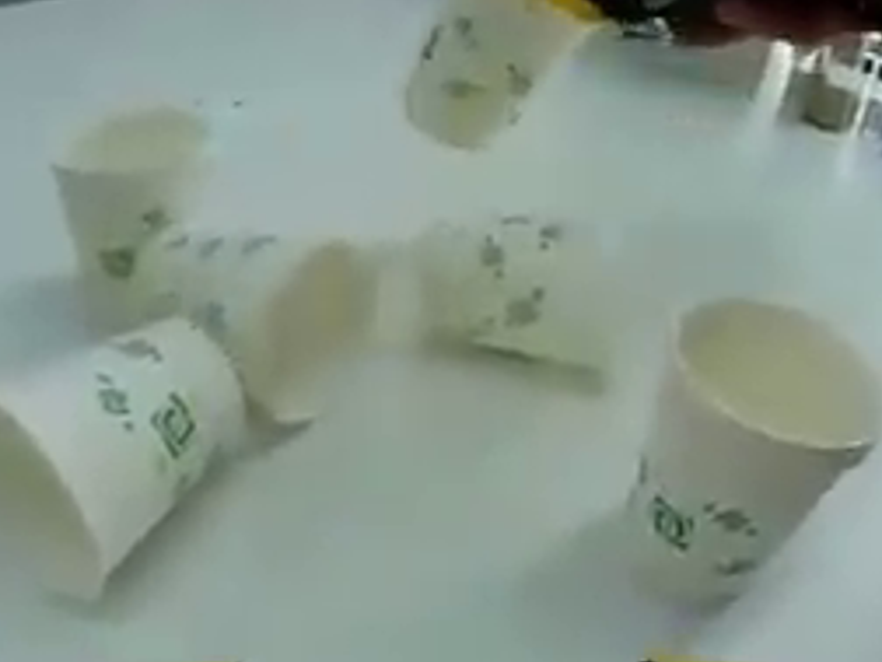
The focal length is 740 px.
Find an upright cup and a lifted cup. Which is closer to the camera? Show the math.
Upright cup: at (736, 439), depth ≈ 18.0 cm
Lifted cup: at (488, 54), depth ≈ 31.2 cm
Comparison: 18.0 < 31.2
Answer: upright cup
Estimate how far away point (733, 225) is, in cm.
49.3
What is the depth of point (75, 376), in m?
0.198
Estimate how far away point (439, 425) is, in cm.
29.9
